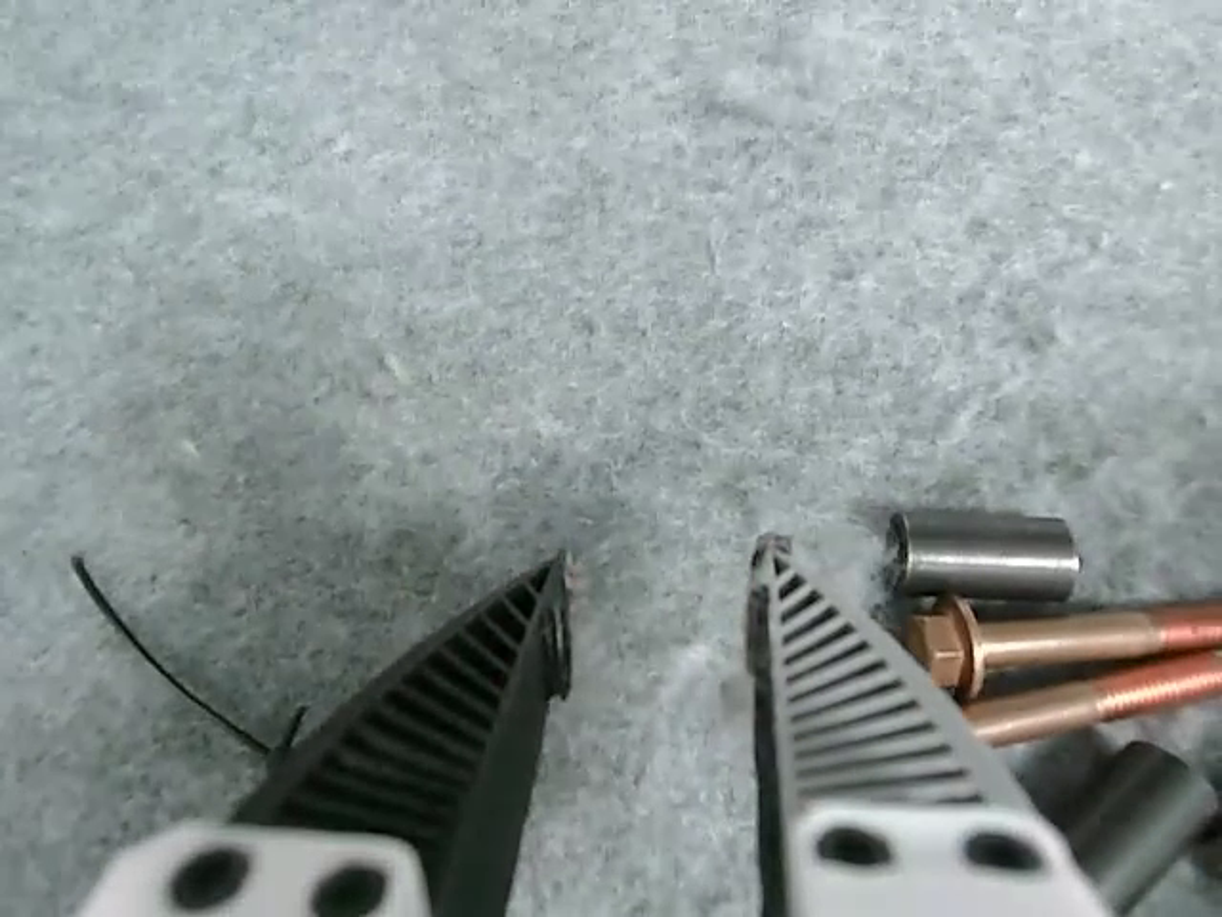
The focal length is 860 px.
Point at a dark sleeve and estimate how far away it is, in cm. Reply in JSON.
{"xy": [984, 553], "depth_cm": 16.8}
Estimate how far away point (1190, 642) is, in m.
0.164
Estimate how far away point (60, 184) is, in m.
0.248
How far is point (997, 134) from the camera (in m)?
0.238
